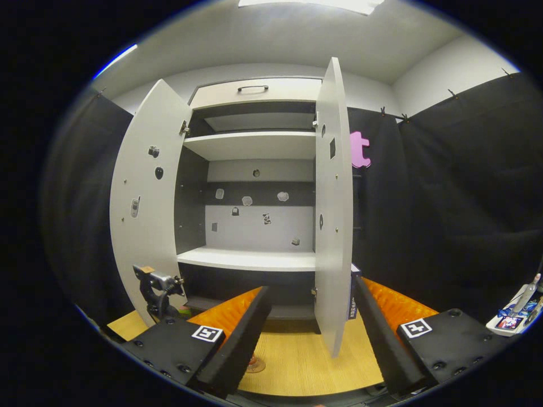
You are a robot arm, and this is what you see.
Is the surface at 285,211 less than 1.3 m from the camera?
yes

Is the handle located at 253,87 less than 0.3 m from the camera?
no

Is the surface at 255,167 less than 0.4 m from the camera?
no

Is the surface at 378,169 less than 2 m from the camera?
yes

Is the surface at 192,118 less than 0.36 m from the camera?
no

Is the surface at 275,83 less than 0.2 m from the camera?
no

